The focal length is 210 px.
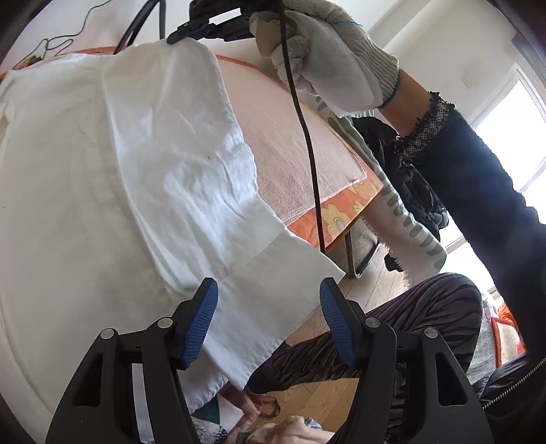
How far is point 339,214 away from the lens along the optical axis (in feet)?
0.889

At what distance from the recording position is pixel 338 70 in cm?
12.5

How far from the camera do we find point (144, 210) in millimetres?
119

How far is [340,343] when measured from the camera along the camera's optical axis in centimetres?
7.4

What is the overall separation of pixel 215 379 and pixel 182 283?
6.3 centimetres

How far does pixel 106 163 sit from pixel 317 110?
2.190 feet

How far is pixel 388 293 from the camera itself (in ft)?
2.988

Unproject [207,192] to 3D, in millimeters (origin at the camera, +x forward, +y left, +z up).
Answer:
(154, 47, 25)

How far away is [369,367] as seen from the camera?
4.9 cm

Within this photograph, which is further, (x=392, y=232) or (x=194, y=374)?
(x=392, y=232)

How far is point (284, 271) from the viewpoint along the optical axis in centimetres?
15.8

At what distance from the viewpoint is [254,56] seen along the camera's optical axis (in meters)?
0.586

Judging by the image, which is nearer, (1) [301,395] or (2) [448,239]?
(1) [301,395]

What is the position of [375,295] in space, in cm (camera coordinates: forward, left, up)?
(84.3, -49.0, -32.3)

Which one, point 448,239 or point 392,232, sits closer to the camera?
point 392,232

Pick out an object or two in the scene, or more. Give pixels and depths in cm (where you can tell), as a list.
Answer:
- black cable [308,143]
- sleeve [280,290]: 14.8 cm

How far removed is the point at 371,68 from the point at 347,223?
197 millimetres

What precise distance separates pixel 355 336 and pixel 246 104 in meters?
0.363
